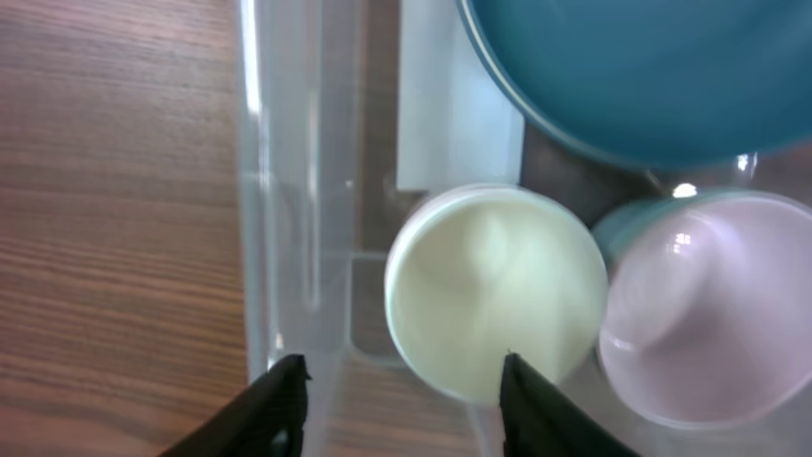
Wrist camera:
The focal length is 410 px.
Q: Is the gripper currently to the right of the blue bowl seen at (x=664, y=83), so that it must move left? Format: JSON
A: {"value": false}
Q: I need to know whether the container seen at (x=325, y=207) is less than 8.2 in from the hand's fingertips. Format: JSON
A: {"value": true}
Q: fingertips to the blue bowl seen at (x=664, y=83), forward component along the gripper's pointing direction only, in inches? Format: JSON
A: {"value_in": 5.6}
